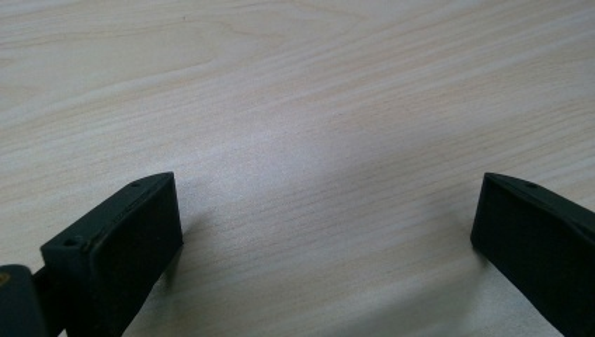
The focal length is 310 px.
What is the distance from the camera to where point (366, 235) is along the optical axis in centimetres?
10.1

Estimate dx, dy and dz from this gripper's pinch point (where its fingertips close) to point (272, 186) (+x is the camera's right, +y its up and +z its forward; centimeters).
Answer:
(-1.8, 0.1, -0.5)

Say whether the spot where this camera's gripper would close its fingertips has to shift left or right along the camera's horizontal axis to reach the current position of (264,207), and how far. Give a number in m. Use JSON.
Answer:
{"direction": "left", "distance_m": 0.021}

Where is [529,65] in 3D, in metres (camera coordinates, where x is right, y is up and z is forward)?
(0.100, 0.044, 0.130)

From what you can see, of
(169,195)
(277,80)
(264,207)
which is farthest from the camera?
(277,80)

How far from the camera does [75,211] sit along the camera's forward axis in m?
0.105

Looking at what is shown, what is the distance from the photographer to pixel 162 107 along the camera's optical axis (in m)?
0.122

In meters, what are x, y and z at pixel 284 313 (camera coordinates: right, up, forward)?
(-0.004, -0.044, 0.091)

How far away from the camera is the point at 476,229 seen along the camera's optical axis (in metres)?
0.093

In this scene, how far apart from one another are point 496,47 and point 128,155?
0.161m

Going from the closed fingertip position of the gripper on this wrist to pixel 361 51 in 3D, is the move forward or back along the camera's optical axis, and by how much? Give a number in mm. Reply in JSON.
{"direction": "forward", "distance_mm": 20}

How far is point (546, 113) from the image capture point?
120mm

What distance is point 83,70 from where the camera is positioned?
0.428ft

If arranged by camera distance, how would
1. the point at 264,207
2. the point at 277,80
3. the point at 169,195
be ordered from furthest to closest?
1. the point at 277,80
2. the point at 264,207
3. the point at 169,195

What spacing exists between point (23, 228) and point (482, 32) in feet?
0.653

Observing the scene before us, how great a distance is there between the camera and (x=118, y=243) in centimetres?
6.3

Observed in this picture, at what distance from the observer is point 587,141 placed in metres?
0.114

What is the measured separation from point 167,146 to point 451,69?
120 mm

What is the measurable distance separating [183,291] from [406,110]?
0.103 metres

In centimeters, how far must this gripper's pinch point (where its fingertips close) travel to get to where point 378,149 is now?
2.5

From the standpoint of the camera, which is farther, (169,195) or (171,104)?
(171,104)

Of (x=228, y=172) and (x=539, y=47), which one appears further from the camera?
(x=539, y=47)

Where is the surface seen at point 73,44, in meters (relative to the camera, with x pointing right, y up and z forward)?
(-0.102, 0.057, 0.137)

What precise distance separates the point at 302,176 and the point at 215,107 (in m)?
0.046

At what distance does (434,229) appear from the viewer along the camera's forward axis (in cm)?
10.1

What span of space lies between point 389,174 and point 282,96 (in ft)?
0.171

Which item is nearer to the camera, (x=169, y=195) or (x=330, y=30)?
(x=169, y=195)
